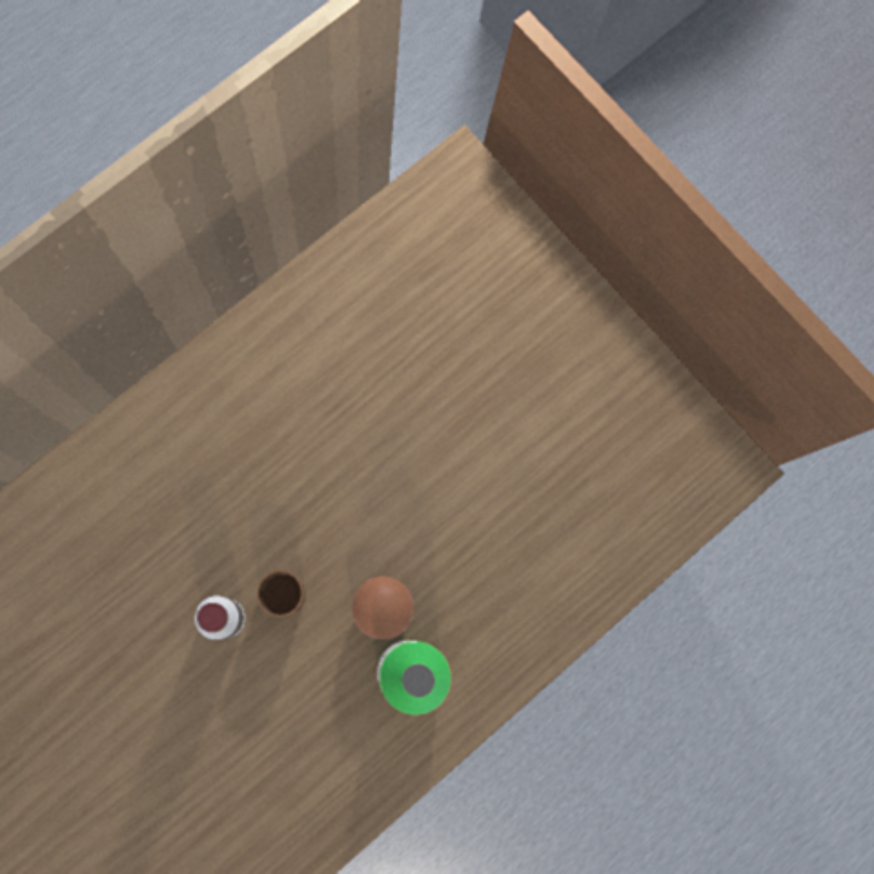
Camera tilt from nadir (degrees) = 11
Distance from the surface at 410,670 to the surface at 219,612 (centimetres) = 20.9
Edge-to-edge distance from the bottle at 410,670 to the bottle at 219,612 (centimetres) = 15.3
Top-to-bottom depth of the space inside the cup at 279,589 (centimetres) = 5.3
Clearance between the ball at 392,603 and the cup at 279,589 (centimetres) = 5.2
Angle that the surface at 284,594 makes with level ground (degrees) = 0
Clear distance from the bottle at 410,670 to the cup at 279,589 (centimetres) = 10.2
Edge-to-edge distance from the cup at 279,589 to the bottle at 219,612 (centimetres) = 2.2
